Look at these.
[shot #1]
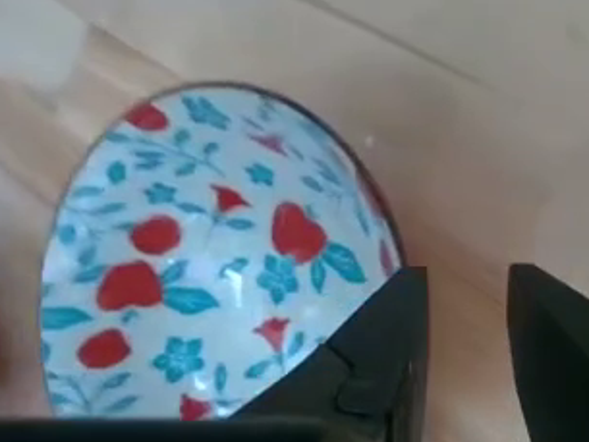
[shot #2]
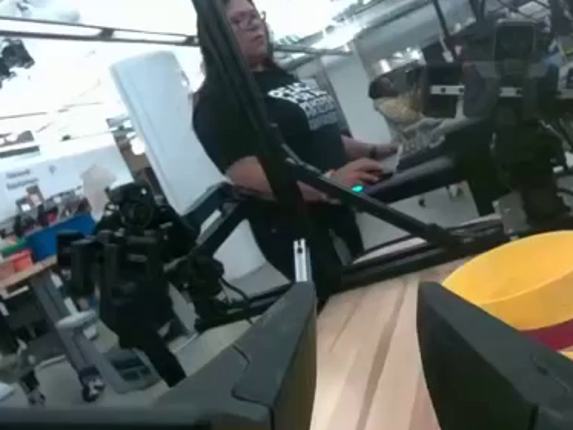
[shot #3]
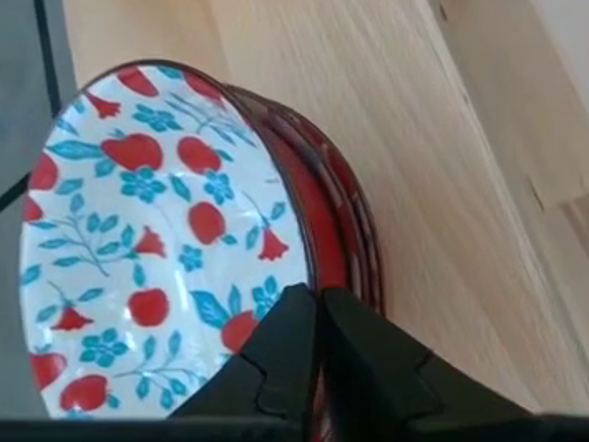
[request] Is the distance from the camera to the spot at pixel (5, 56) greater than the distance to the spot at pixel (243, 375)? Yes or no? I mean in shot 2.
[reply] yes
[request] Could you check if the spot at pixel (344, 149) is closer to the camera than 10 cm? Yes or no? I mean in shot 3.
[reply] no
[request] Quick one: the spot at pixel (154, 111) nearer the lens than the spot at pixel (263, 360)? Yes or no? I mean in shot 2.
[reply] no
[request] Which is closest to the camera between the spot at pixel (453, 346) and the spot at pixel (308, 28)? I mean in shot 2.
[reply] the spot at pixel (453, 346)
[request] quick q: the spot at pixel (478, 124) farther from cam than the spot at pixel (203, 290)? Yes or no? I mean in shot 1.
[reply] no
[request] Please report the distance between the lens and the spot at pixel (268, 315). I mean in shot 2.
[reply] approx. 8.8 cm
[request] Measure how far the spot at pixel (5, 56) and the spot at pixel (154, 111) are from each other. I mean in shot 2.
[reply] approx. 149.6 cm
